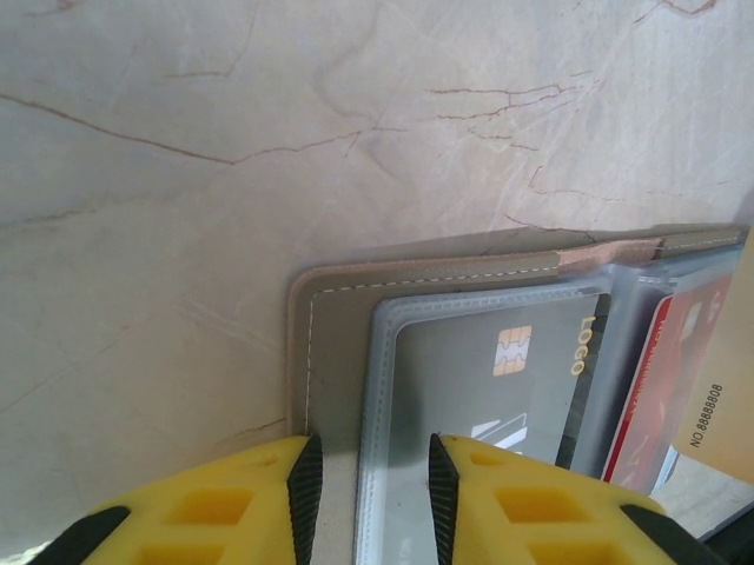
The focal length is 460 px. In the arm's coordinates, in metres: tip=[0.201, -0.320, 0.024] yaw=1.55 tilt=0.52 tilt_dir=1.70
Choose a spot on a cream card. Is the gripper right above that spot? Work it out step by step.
Cream card: at (721, 390)
Where the gripper would land: (370, 454)
Error right in the picture ≈ 0.120 m
Error up in the picture ≈ -0.019 m (measured parallel to the ground, though from here the point appears above the landing spot)
Picture right, in the arm's axes = (cos(yaw), sin(yaw)) = (cos(1.55), sin(1.55)) = (0.021, 1.000)
Picture up, in the arm's axes = (-sin(yaw), cos(yaw)) = (-1.000, 0.021)
Move = error right * picture right + error up * picture up = 0.120 * (0.021, 1.000) + (-0.019) * (-1.000, 0.021) = (0.022, 0.120) m
Target = tip + move = (0.201, -0.320) + (0.022, 0.120) = (0.223, -0.200) m
Distance to move = sqrt(0.022^2 + 0.120^2) = 0.122 m
Lined up (within 0.02 m)? 0.122 >= 0.02, so no
